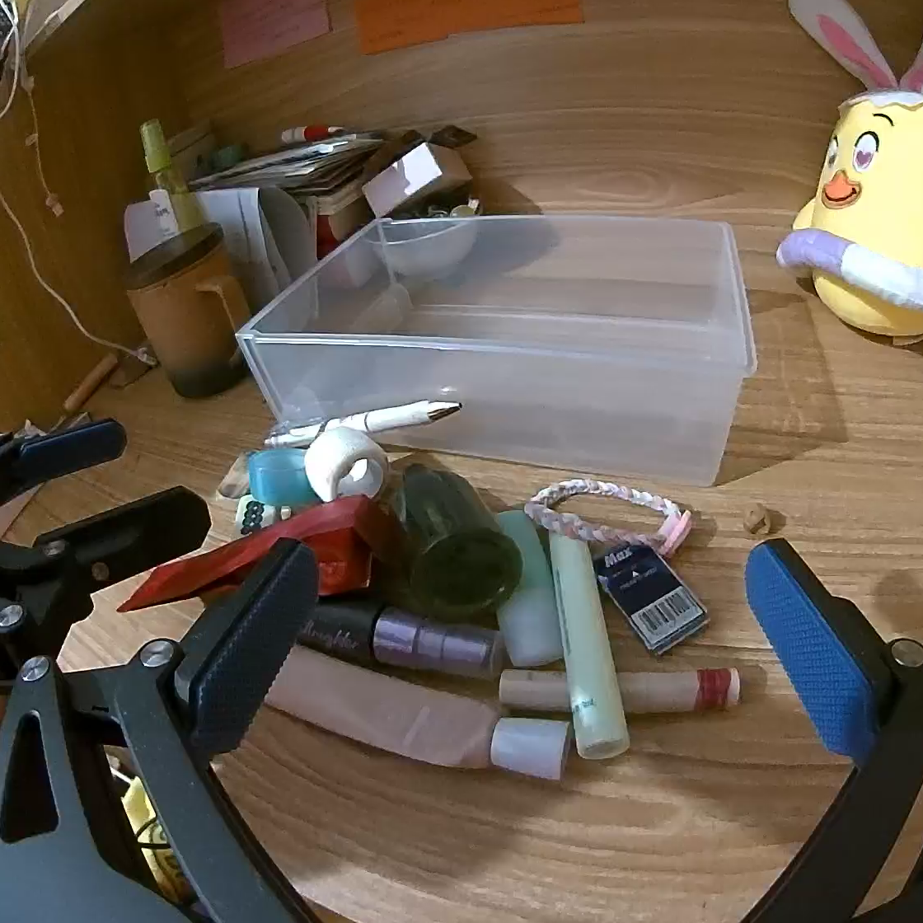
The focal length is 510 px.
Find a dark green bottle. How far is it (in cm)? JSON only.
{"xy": [463, 563], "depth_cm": 17.3}
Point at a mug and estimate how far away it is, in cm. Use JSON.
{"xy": [184, 292], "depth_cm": 28.9}
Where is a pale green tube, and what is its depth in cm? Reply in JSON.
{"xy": [591, 675], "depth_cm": 14.1}
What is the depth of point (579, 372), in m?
0.205
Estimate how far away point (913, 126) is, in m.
0.212
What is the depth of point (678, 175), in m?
0.396
